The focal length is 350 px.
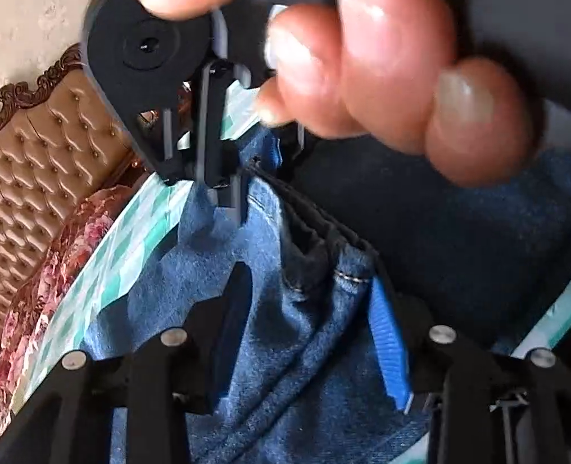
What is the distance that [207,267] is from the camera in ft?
0.74

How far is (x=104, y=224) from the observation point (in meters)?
1.11

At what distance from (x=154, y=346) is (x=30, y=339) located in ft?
4.43

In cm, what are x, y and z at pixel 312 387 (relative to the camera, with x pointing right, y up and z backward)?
(1.0, -6.2, -12.8)

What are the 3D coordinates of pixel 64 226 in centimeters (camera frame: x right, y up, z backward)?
(-97.0, -0.6, -130.3)

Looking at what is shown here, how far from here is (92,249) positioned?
40.18 inches

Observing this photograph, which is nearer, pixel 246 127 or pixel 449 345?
pixel 449 345

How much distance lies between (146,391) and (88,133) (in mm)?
1616

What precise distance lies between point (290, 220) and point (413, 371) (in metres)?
0.10

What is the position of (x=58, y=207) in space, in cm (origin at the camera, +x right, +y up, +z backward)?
(-114.2, 8.6, -146.5)

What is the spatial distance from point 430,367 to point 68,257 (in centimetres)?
119.4

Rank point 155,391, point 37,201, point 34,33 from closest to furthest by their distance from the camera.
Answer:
point 155,391 → point 34,33 → point 37,201

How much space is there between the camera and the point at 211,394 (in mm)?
69

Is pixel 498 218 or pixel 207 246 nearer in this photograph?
pixel 498 218

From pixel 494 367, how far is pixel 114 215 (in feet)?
4.22

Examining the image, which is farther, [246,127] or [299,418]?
[246,127]

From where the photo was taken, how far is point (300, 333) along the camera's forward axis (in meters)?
0.13

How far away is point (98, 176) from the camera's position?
1457mm

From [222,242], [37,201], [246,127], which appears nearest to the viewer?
[222,242]

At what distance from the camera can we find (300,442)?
118 millimetres

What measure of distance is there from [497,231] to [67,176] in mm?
1732

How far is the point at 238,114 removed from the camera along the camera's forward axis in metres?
0.45

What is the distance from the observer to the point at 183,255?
9.81 inches
